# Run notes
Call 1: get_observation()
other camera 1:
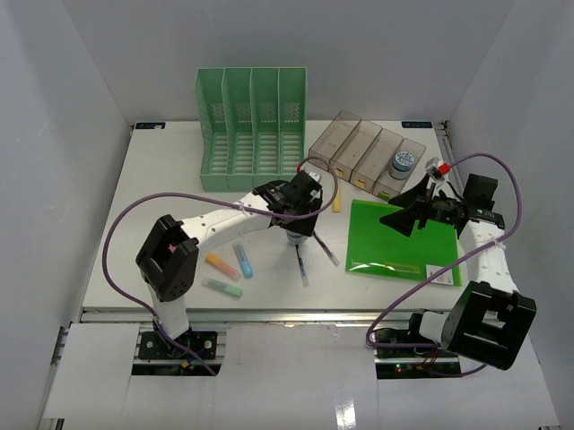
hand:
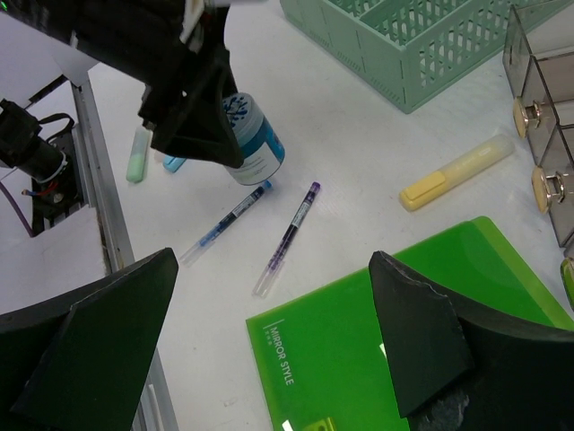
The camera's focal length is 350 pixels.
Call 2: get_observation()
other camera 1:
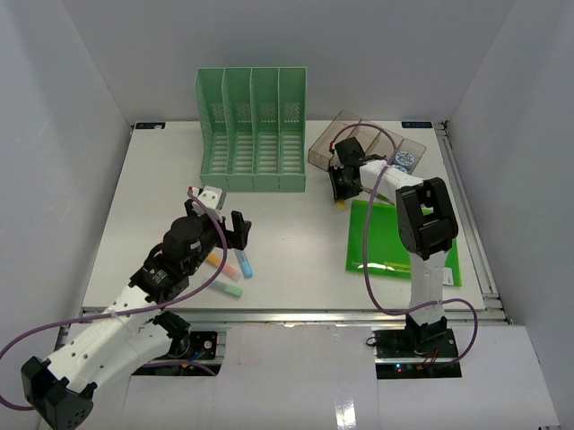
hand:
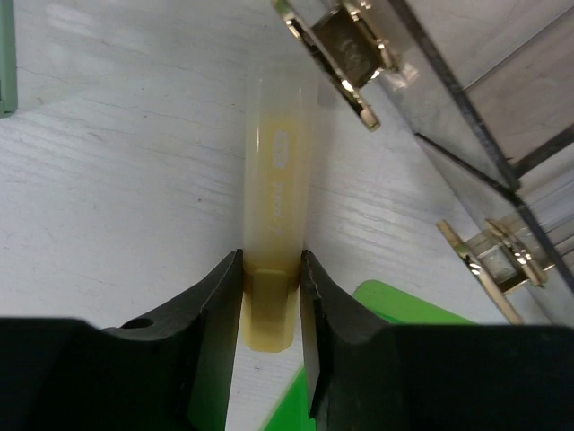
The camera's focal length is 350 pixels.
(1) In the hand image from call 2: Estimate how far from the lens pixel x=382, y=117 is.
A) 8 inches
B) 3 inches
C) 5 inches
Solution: C) 5 inches
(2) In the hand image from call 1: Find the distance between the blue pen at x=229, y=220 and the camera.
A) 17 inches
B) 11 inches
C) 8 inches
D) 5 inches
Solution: A) 17 inches
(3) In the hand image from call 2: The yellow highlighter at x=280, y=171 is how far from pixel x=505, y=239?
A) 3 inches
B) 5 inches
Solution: A) 3 inches
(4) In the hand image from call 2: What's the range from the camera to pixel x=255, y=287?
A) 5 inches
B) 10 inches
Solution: A) 5 inches
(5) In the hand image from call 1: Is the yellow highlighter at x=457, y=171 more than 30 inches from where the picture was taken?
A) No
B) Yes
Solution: A) No
